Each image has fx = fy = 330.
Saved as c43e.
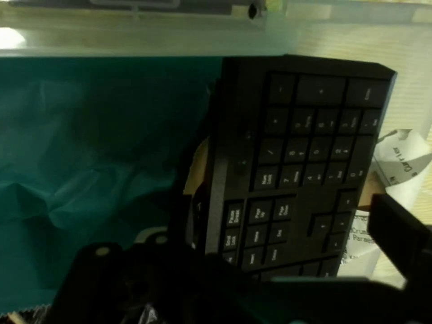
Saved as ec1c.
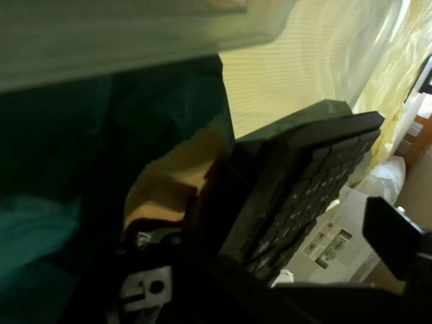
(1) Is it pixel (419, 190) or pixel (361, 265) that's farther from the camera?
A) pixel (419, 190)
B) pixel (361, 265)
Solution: A)
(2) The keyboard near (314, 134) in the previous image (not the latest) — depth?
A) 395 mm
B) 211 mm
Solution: B)
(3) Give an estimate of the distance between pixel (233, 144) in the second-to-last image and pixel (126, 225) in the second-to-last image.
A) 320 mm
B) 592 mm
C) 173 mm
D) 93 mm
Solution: D)
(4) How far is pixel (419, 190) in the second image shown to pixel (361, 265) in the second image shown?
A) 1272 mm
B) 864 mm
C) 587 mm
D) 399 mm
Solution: B)
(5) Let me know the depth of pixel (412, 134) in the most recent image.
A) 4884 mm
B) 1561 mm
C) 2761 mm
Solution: B)
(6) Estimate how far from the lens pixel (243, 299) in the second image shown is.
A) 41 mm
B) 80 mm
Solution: B)
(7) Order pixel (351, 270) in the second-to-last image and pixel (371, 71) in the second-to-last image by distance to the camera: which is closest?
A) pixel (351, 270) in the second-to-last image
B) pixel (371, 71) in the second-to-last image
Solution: B)
